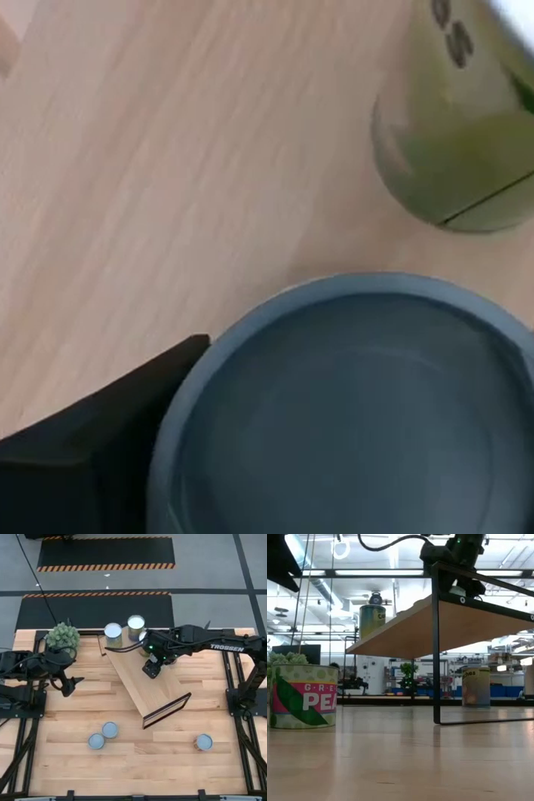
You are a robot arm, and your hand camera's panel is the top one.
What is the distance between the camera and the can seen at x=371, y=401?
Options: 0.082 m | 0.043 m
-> 0.082 m
